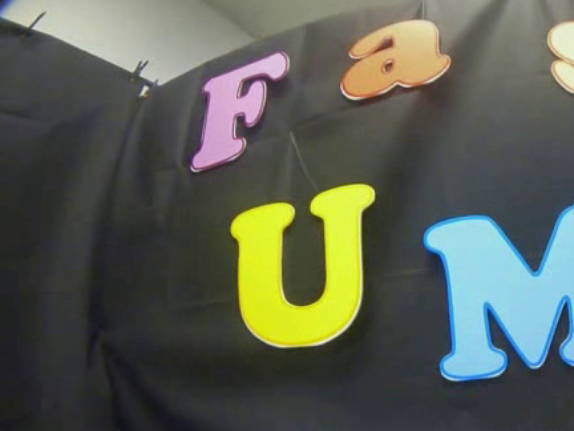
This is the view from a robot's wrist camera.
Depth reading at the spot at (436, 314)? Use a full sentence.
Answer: The range from the camera to the spot at (436, 314) is 613 mm.
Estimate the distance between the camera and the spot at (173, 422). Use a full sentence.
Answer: In camera coordinates, the spot at (173, 422) has a depth of 836 mm.
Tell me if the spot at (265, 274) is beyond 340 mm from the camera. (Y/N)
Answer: Y
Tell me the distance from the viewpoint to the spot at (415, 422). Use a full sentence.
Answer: The range from the camera to the spot at (415, 422) is 581 mm.
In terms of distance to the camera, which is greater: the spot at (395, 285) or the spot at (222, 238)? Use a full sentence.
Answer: Between the spot at (395, 285) and the spot at (222, 238), the one lying at greater depth is the spot at (222, 238).
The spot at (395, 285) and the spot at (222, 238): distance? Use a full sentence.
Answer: As the crow flies, the spot at (395, 285) to the spot at (222, 238) is 399 mm.
